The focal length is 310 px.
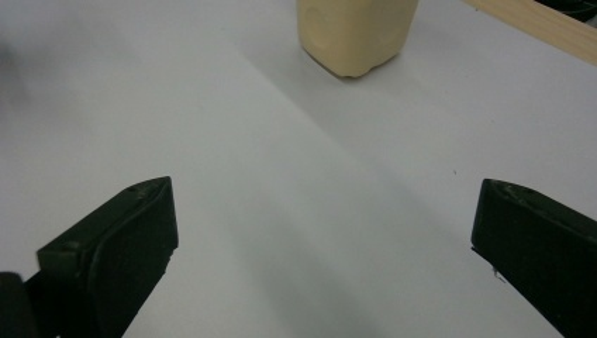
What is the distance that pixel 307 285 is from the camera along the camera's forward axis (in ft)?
0.621

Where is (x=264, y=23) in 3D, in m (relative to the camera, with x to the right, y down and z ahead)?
(-0.036, -0.156, 0.328)

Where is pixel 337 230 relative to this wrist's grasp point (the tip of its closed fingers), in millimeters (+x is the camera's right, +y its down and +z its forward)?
(18, 35, 94)

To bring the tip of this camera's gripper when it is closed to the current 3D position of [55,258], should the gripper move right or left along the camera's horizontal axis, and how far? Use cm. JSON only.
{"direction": "left", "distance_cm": 5.1}

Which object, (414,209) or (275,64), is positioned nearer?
(414,209)

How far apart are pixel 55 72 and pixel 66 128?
0.082m

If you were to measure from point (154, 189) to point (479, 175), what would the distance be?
222 millimetres

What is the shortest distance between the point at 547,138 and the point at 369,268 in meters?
0.178

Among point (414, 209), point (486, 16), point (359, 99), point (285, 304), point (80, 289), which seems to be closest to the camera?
point (80, 289)

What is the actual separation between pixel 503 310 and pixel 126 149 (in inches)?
11.31

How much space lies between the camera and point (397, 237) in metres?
0.202

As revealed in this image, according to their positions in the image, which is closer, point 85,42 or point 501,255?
point 501,255

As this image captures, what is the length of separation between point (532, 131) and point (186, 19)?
13.86 inches

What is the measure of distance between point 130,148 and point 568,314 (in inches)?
10.71

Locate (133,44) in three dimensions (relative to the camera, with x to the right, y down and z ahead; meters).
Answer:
(-0.173, -0.130, 0.318)

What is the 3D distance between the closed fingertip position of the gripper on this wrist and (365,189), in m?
0.116

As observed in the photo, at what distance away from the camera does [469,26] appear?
0.310m

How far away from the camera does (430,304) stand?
0.592 ft

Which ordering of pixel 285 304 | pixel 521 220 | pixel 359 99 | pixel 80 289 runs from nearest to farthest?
1. pixel 80 289
2. pixel 521 220
3. pixel 285 304
4. pixel 359 99

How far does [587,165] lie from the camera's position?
0.223 meters

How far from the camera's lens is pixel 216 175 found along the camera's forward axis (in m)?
0.233

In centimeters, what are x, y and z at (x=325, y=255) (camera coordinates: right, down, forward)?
(1.8, 5.6, 19.8)

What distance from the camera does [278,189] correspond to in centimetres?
22.4

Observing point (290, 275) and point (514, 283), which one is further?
point (290, 275)

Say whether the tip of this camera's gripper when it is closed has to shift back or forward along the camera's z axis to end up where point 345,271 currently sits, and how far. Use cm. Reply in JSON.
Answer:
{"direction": "forward", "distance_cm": 8.0}

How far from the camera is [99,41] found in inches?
12.72

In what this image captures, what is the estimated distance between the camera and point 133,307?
66 millimetres
